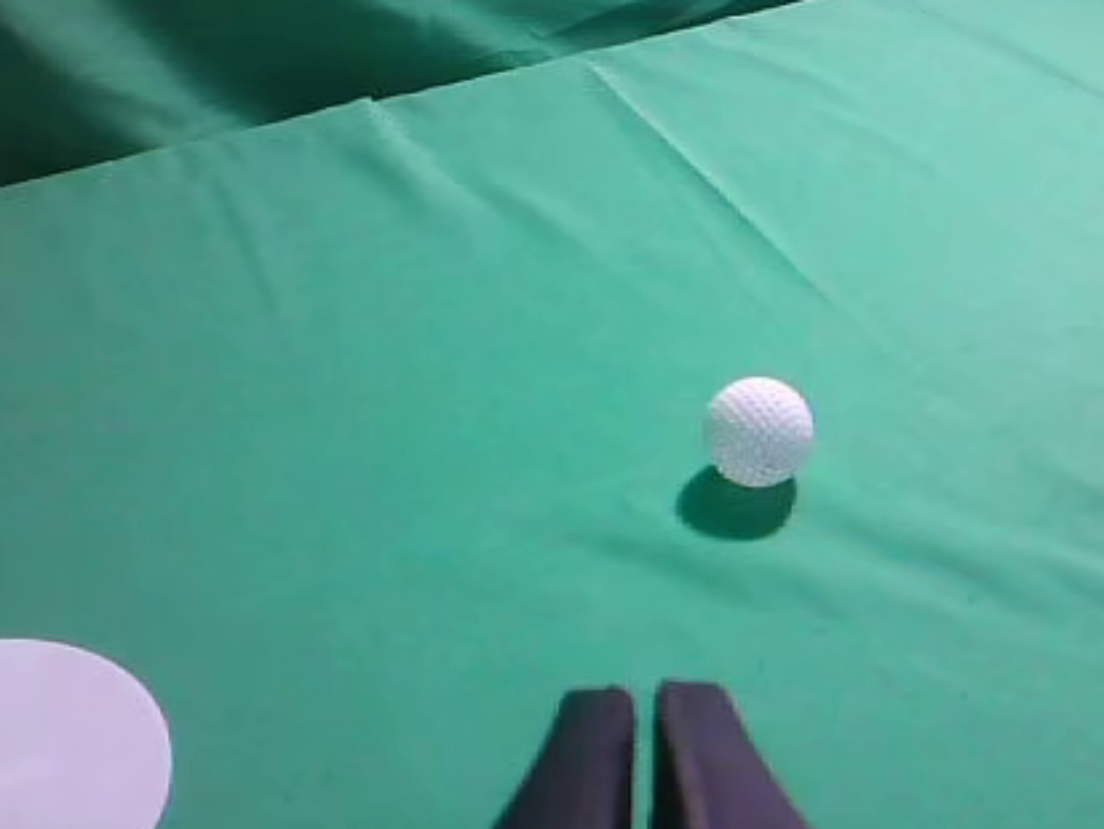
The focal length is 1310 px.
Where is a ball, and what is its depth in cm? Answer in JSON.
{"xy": [760, 429], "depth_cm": 46.0}
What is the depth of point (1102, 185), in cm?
64.3
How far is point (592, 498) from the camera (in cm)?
48.7
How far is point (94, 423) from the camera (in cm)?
53.4
